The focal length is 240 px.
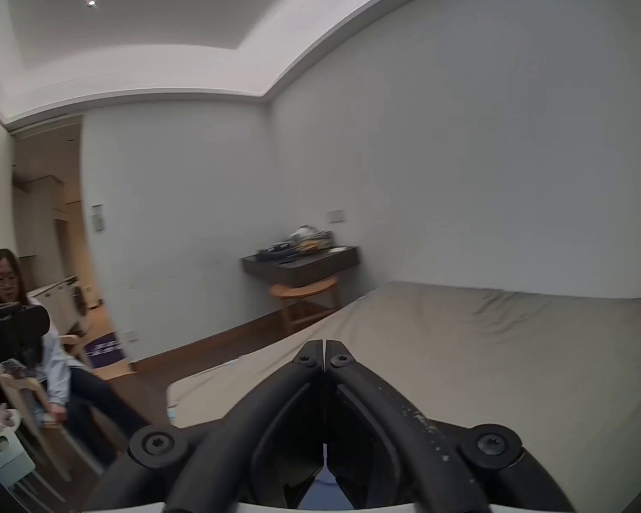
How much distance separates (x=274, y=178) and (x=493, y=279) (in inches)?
83.69

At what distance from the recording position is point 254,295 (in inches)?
90.97

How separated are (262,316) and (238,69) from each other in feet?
8.154

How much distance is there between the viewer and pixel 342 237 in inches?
76.89

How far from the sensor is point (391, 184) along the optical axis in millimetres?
1463

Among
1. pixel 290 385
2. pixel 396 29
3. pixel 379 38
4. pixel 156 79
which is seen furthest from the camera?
pixel 156 79

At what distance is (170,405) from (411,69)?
2.043 metres

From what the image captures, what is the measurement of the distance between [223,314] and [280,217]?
1.116m

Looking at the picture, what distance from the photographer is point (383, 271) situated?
170.7 cm

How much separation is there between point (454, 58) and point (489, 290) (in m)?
1.325

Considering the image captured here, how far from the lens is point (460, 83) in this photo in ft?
2.987

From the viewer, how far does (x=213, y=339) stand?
206.0 centimetres

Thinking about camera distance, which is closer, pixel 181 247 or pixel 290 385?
pixel 290 385

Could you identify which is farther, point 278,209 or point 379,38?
point 278,209

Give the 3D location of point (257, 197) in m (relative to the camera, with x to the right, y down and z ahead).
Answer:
(-0.629, -0.576, 2.274)

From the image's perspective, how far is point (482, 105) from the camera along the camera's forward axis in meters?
0.875

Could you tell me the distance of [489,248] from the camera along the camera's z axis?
3.521 feet

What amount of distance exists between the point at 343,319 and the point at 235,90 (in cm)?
231.4

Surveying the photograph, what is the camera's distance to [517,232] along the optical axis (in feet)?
3.064

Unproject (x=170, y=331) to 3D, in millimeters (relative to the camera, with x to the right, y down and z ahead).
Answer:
(-1331, 686, 1829)

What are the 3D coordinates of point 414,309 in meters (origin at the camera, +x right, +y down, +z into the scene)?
(0.488, 0.284, 1.182)

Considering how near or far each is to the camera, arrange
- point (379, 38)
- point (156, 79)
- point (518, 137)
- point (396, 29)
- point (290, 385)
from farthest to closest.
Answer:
point (156, 79)
point (379, 38)
point (396, 29)
point (518, 137)
point (290, 385)

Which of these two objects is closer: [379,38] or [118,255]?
[379,38]
